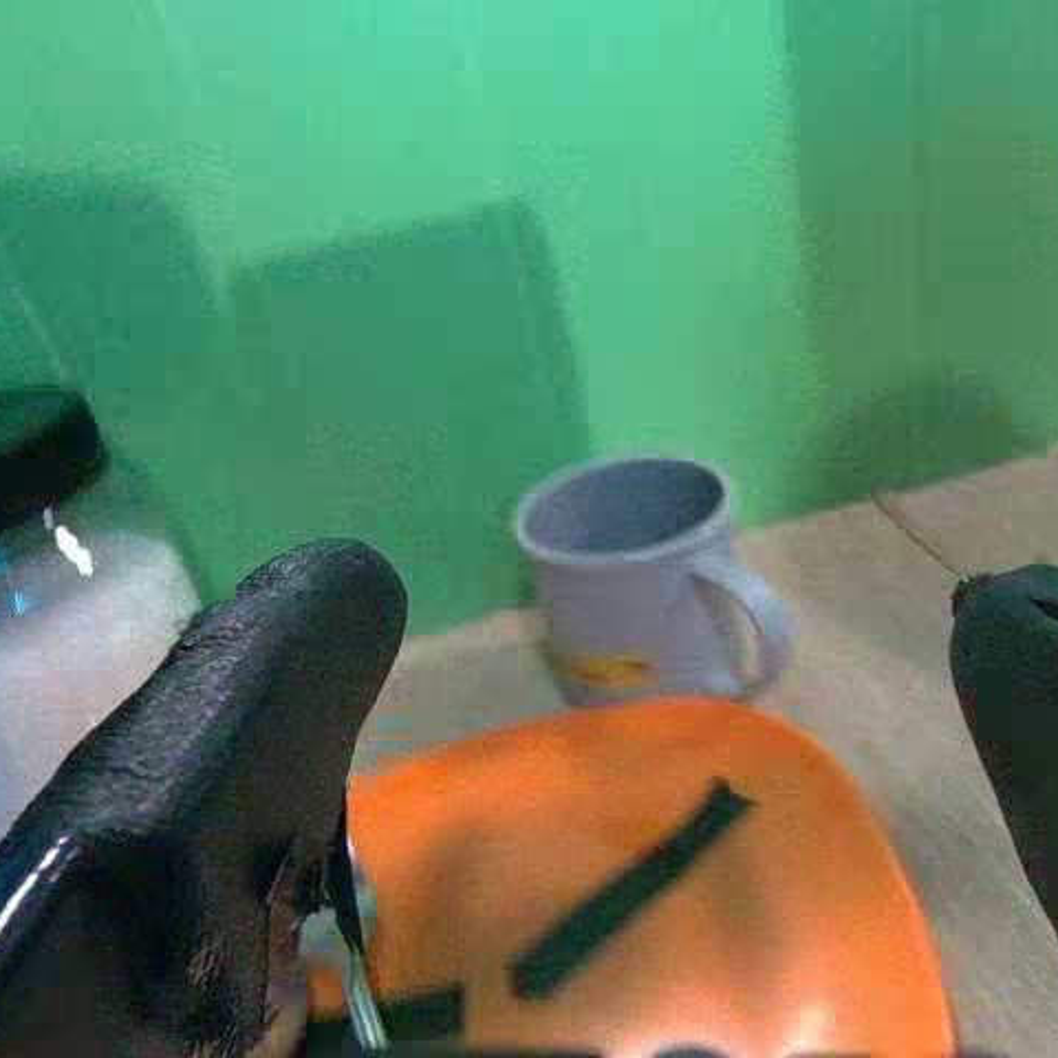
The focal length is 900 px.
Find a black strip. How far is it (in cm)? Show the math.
Position in the image: (627, 889)
Opposite edges: (515, 991), (740, 793)
Apparent span = sqrt((740 - 515)^2 + (991 - 793)^2) = 300 px
True span: about 9.2 cm
Depth = focal length * true span / apparent span = 900 * 9.2 / 300 = 27.6 cm
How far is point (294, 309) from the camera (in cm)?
36.0
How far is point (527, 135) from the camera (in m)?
0.356
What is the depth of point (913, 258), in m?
0.422
